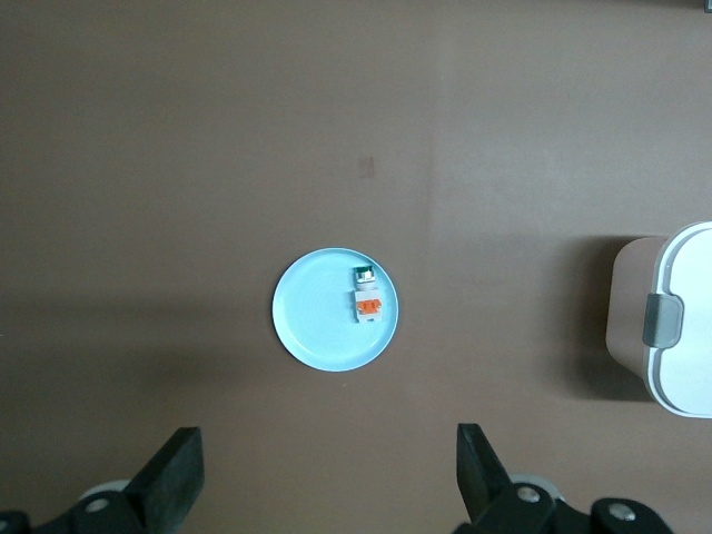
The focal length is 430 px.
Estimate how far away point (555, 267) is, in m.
0.651
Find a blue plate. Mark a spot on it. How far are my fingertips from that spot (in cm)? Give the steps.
Where the fingertips would meet: at (332, 434), depth ≈ 16.4 cm
Blue plate: at (317, 327), depth ≈ 64.8 cm
Forward = object depth − fingertip depth = 64.8 − 16.4 = 48.4 cm
Right of the fingertips ≈ -5.3 cm
Down from the fingertips ≈ 2.1 cm
Straight-line distance = √(forward² + right² + down²) = √(48.4² + (-5.3)² + 2.1²) = 48.7 cm
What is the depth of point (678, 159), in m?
0.639
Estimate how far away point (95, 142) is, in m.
0.620
